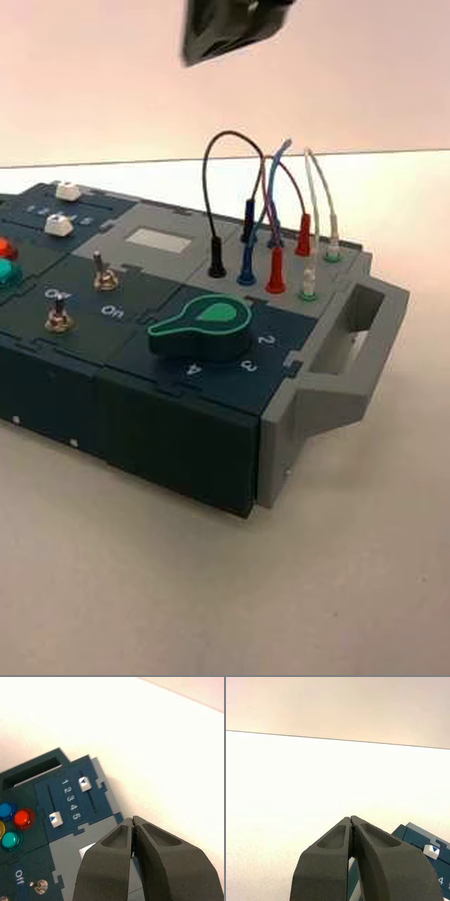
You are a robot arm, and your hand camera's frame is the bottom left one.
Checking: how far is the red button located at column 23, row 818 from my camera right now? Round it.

0.28 m

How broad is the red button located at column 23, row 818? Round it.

0.03 m

